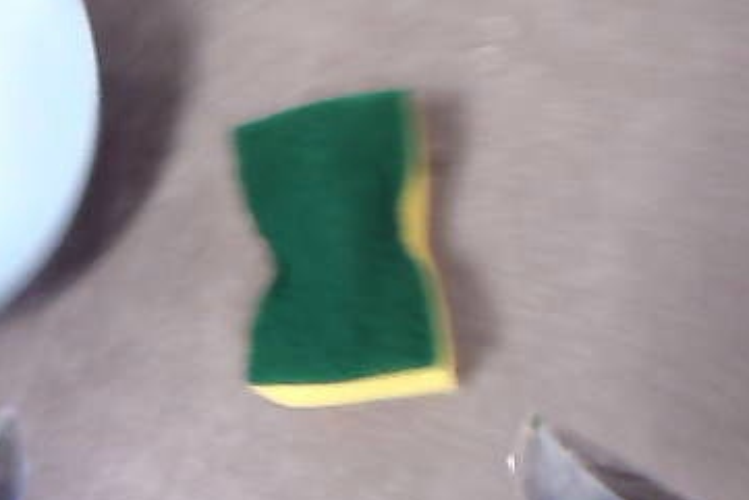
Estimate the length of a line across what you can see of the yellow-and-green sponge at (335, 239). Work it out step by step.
Real size ≈ 10.5 cm
Opposite edges: (319, 102), (356, 403)
Size in the image = sqrt((356 - 319)^2 + (403 - 102)^2) = 303 px
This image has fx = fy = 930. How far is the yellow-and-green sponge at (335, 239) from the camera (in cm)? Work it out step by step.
Distance from the camera = focal length * real size / size in the image = 930 * 10.5 / 303 = 32.2 cm
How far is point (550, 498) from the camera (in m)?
0.11
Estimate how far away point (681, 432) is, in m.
0.29
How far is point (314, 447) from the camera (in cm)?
33.2
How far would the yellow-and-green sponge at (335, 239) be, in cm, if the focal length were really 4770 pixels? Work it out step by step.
Distance from the camera = focal length * real size / size in the image = 4770 * 10.5 / 303 = 165.3 cm
